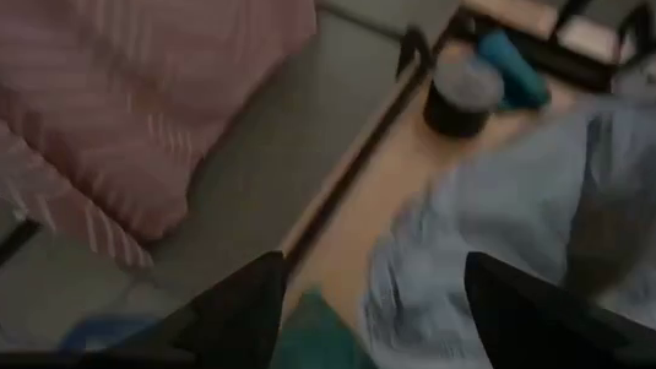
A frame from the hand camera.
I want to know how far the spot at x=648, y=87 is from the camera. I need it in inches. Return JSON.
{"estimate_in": 11.0}

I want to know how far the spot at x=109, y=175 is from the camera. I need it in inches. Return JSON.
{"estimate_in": 36.8}

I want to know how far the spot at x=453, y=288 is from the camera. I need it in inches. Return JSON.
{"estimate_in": 8.0}

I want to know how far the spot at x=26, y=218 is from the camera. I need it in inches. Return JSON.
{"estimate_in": 51.3}

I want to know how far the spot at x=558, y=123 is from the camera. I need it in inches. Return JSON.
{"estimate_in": 10.3}

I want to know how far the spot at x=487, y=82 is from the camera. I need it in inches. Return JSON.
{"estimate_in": 22.7}

